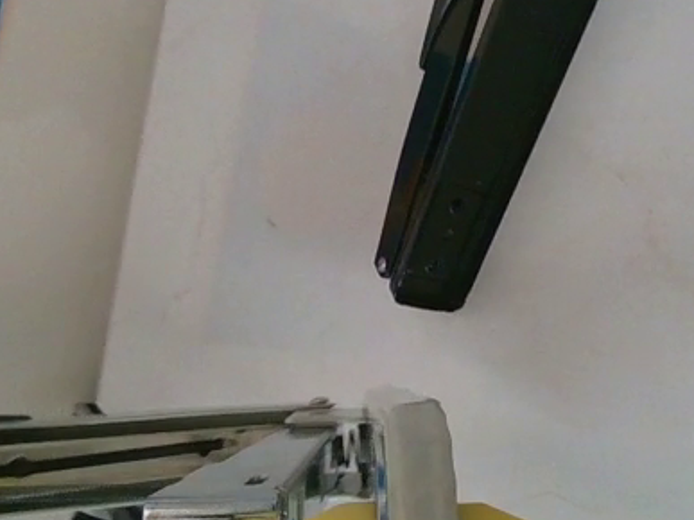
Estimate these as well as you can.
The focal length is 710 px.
Checking: how far is pixel (526, 203) from my camera right now, in centimetres? approximately 25.7 cm
As seen in the photo, which lies farther from the camera: pixel (133, 266) or pixel (363, 103)? pixel (133, 266)
Which has more distance from the camera: pixel (24, 121) or pixel (524, 18)? pixel (24, 121)
I'd like to know the distance between pixel (237, 334) and pixel (24, 121). I need it in centimetres. approximately 40.5 cm
Of pixel (237, 334) and pixel (666, 294), is the latter farther from the camera? (yes/no) no
